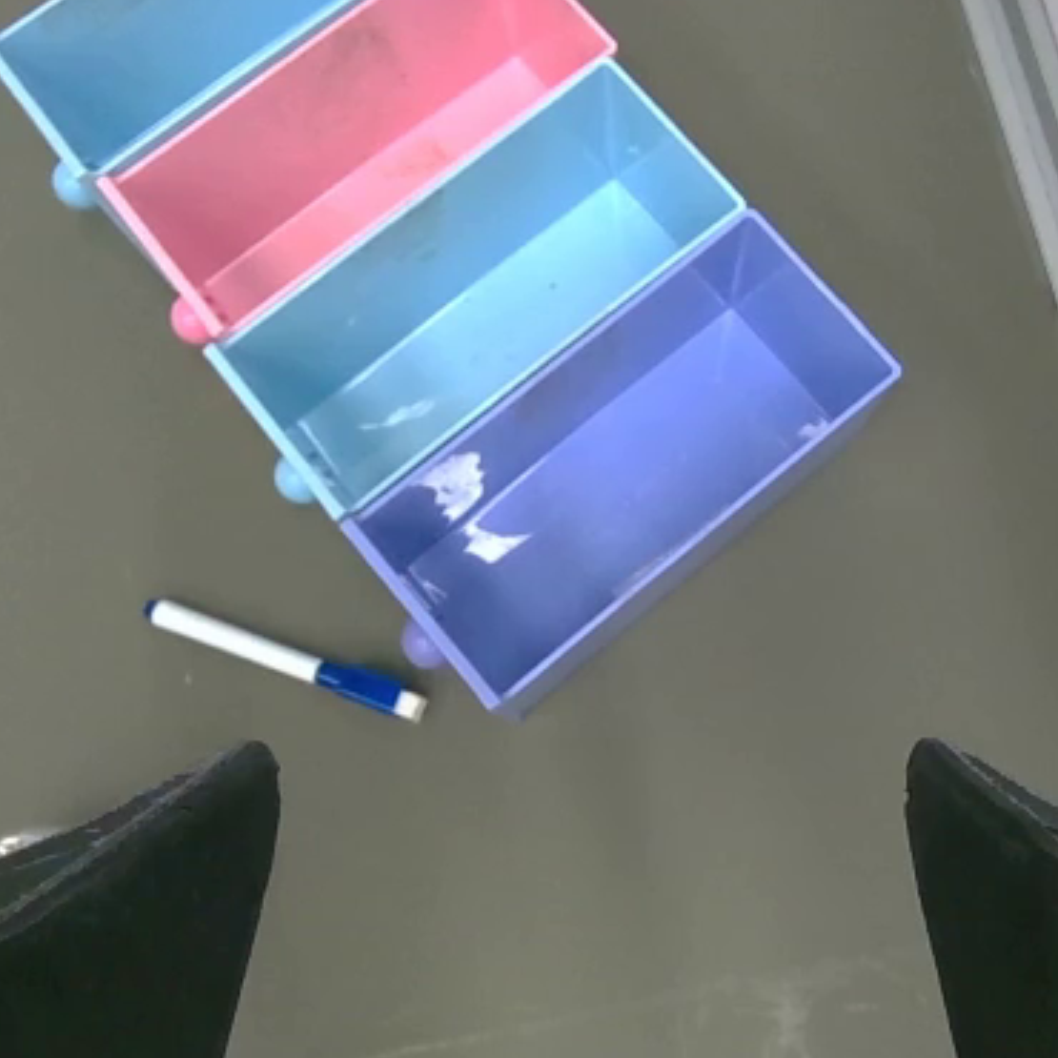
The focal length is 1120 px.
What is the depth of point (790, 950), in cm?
38.8
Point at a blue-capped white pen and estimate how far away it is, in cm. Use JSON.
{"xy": [353, 684], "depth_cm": 40.1}
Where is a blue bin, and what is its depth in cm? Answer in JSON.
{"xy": [410, 335], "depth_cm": 43.3}
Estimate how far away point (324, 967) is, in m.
0.392
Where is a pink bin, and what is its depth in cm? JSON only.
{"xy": [367, 115], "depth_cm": 42.9}
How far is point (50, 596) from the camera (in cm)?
42.2
